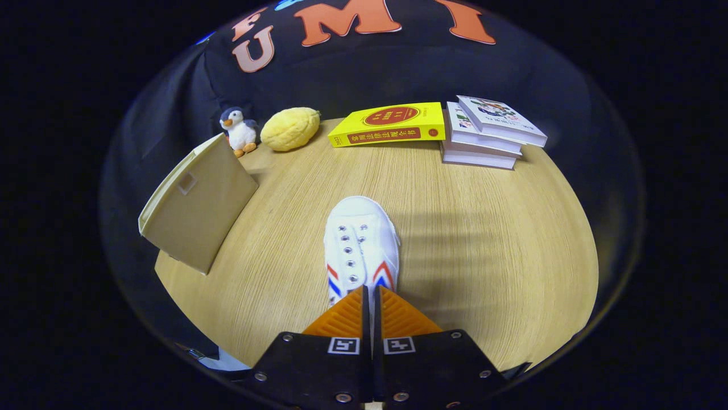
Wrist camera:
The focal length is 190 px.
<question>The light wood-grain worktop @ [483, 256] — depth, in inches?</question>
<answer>About 8.1 inches.</answer>
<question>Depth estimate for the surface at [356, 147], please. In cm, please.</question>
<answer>About 41.9 centimetres.</answer>
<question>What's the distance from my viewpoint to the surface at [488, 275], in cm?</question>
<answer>About 18.7 centimetres.</answer>
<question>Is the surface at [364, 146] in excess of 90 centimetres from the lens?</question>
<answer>No.</answer>
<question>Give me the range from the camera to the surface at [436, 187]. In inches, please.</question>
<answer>About 11.7 inches.</answer>
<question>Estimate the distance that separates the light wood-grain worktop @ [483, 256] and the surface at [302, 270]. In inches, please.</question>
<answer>About 9.5 inches.</answer>
